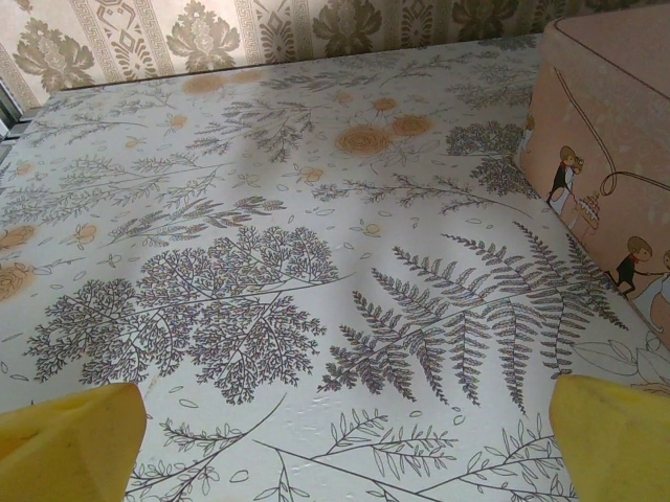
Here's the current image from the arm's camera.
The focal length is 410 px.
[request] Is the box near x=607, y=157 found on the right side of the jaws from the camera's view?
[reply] yes
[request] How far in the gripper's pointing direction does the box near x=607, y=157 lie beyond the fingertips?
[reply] 12 cm
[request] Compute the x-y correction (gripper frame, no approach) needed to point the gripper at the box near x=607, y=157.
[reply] right: 12 cm, up: 3 cm
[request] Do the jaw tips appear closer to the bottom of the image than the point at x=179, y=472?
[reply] no
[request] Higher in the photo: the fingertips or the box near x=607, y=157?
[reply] the box near x=607, y=157
